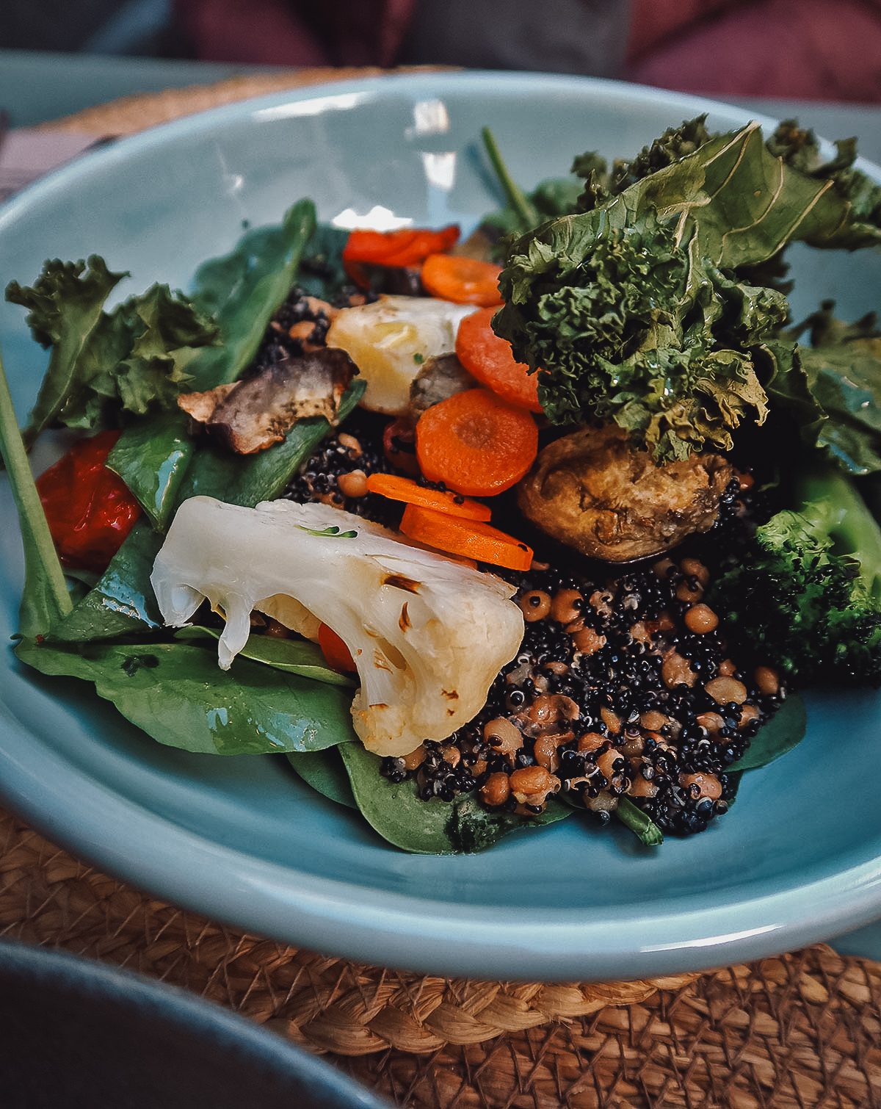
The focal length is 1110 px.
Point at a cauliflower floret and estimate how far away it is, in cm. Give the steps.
Location: (357, 597)
Endpoints: (171, 527), (496, 673)
Apparent size = sqrt((496 - 171)^2 + (673 - 527)^2) = 356 px
Real size: about 7.0 cm
Depth = focal length * real size / apparent size = 1110 * 7.0 / 356 = 21.8 cm
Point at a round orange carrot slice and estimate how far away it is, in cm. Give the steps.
Location: (476, 443)
Endpoints: (415, 441), (537, 445)
Apparent size = sqrt((537 - 415)^2 + (445 - 441)^2) = 122 px
Real size: about 2.6 cm
Depth = focal length * real size / apparent size = 1110 * 2.6 / 122 = 23.7 cm
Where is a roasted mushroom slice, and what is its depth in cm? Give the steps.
Location: (620, 495)
Endpoints: (517, 488), (719, 499)
Apparent size = sqrt((719 - 517)^2 + (499 - 488)^2) = 202 px
Real size: about 4.2 cm
Depth = focal length * real size / apparent size = 1110 * 4.2 / 202 = 23.1 cm
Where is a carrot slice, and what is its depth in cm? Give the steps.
Location: (465, 538)
Endpoints: (404, 517), (531, 559)
Apparent size = sqrt((531 - 404)^2 + (559 - 517)^2) = 134 px
Real size: about 2.8 cm
Depth = focal length * real size / apparent size = 1110 * 2.8 / 134 = 23.2 cm
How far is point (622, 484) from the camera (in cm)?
23.1
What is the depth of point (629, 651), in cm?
23.5
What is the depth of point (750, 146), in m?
0.227
